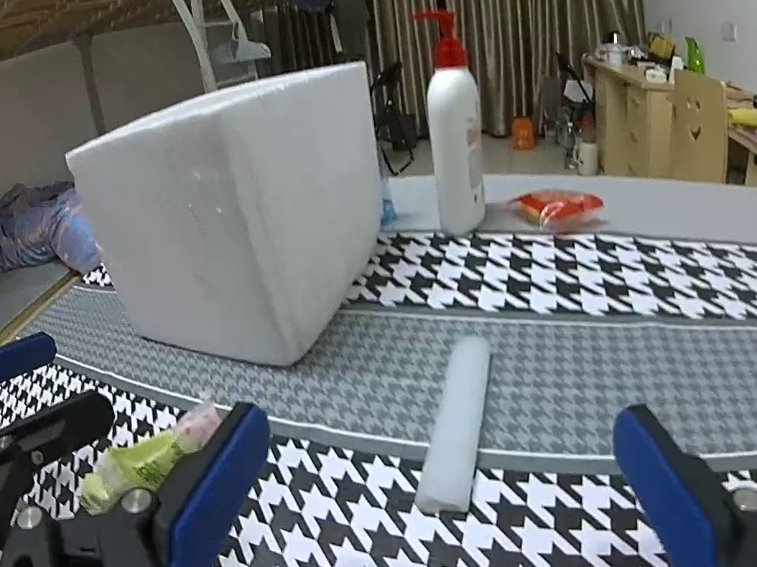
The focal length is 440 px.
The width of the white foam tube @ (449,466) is 2.2 centimeters.
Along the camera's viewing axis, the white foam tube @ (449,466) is 18.2 centimeters out.
